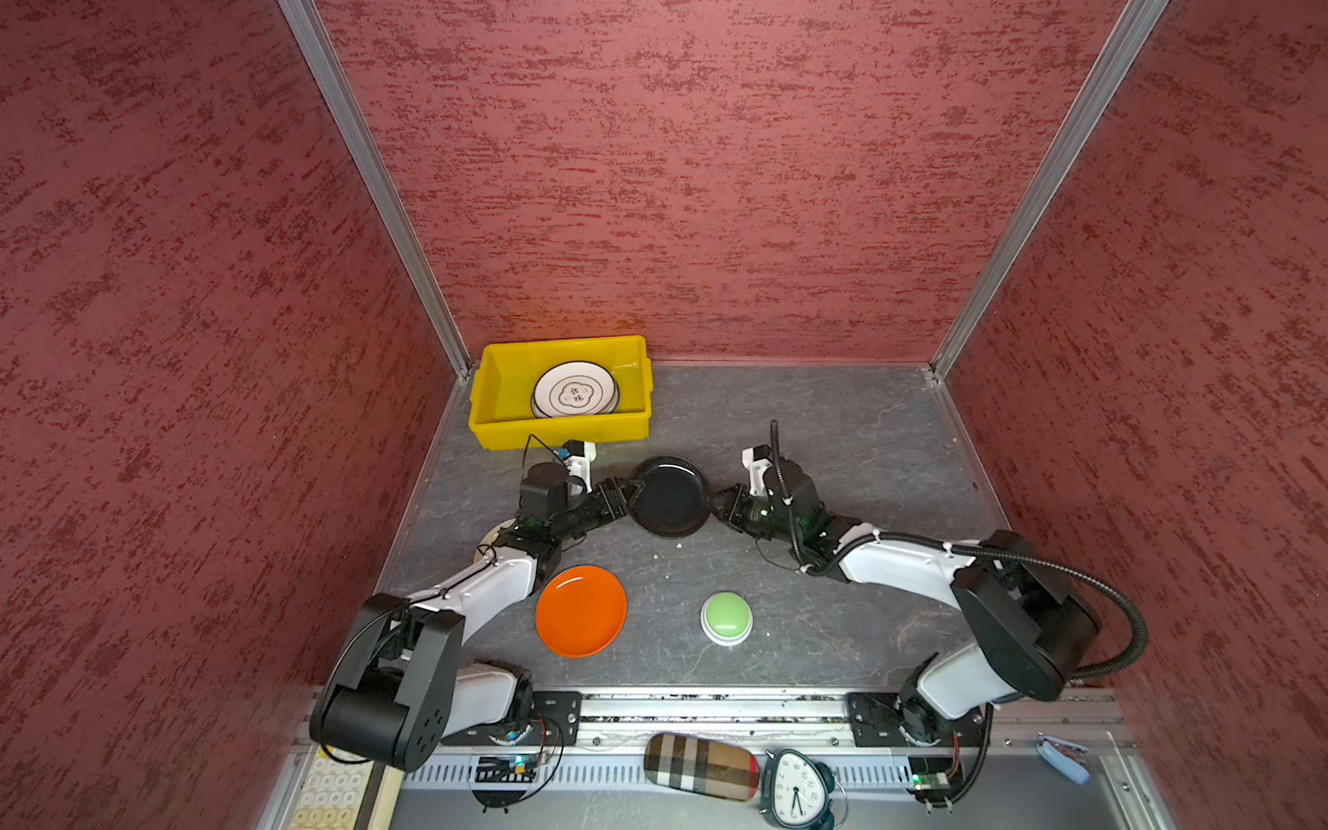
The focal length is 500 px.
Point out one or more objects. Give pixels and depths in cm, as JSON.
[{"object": "plaid glasses case", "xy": [689, 763], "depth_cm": 68.8}, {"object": "blue white small object", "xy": [1072, 759], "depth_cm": 71.6}, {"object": "white analog clock", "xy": [795, 789], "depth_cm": 66.5}, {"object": "green push button", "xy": [726, 618], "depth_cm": 83.3}]
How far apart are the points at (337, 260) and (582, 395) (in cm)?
50.5
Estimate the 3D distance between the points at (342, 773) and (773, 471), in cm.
72.7
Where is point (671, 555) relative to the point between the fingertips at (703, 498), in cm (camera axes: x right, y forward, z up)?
-5.6, 5.7, -11.6
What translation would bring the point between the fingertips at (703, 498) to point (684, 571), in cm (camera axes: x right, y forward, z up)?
-3.4, 3.3, -13.9
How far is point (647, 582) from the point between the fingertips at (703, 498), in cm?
18.4
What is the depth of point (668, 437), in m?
1.111
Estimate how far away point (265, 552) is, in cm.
67.9
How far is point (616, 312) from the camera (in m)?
1.167
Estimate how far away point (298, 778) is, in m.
0.704
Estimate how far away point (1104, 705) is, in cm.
78.6
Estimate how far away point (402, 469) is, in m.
1.020
